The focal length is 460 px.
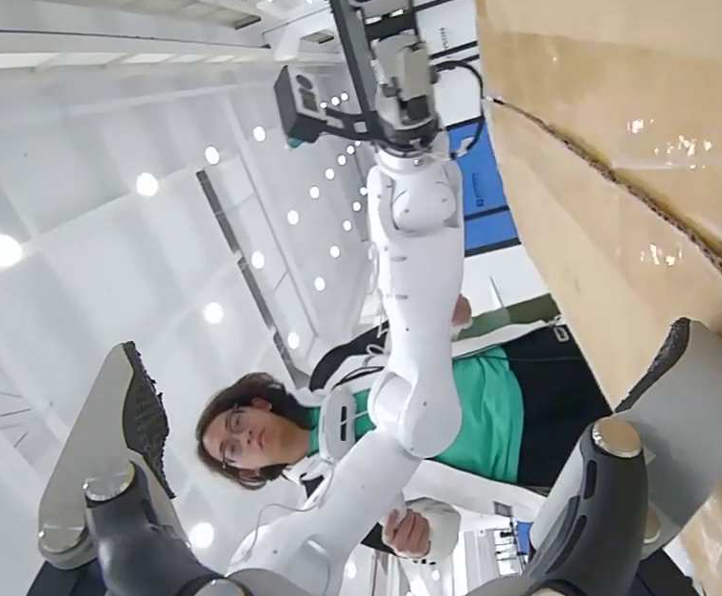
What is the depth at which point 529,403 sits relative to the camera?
2.990ft

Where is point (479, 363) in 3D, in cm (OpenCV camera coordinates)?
(23.5, 14.2, 95.2)

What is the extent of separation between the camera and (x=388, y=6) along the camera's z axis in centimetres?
38.6

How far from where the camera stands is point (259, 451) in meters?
1.04

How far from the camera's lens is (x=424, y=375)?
0.59m

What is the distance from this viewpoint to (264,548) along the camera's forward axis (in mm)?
581

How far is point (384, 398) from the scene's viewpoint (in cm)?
62.2

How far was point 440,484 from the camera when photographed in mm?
895

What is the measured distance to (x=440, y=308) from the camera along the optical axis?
573 millimetres

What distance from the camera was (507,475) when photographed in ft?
2.89
